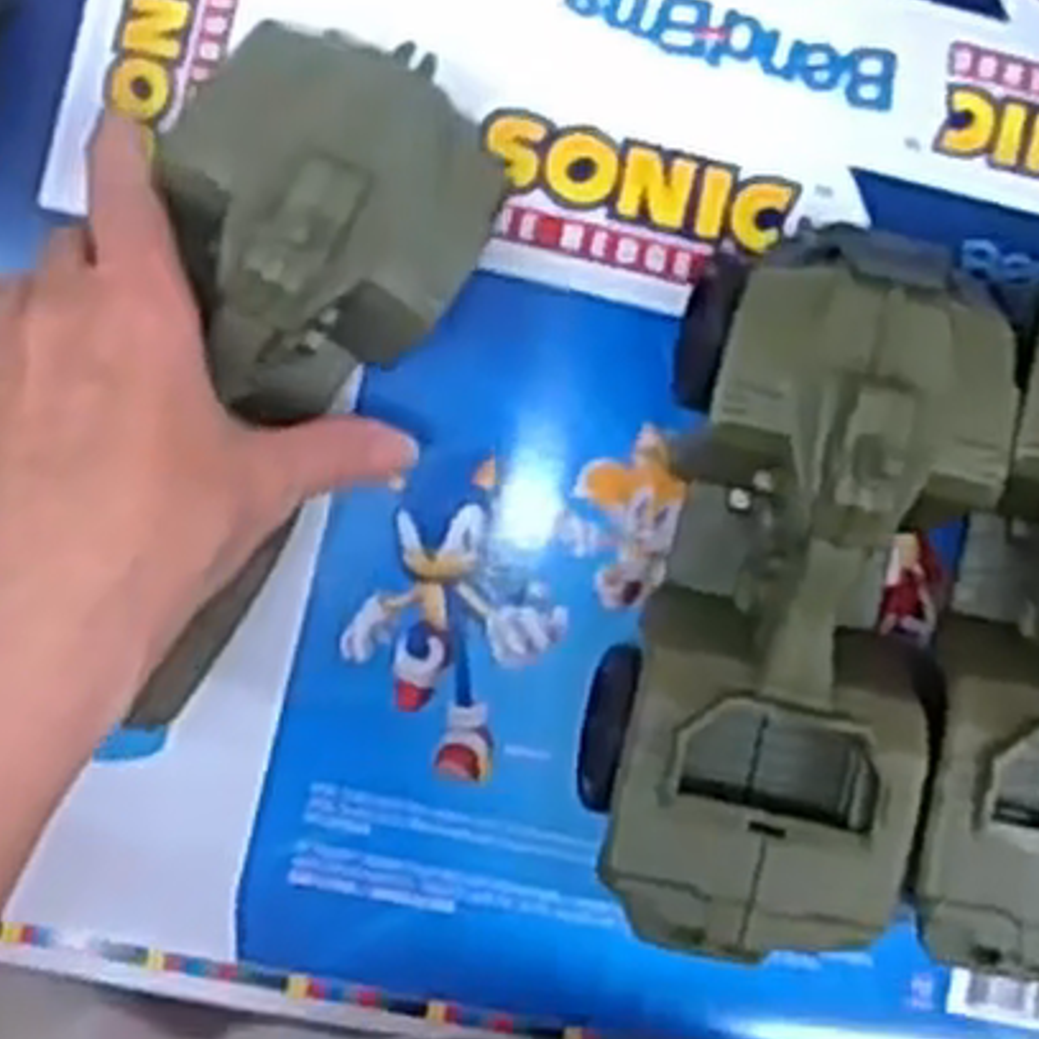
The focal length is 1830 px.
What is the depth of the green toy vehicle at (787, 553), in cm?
49.2
